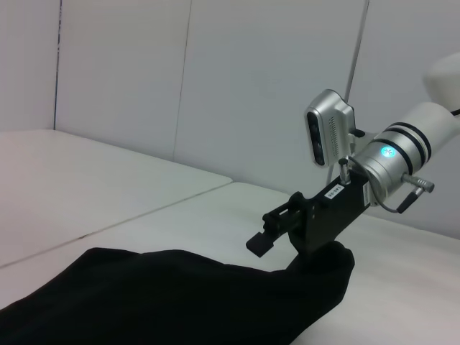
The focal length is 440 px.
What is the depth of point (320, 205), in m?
0.434
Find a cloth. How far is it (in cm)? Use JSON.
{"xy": [116, 296], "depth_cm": 40.3}
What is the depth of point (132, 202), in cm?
72.3
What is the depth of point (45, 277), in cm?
45.7
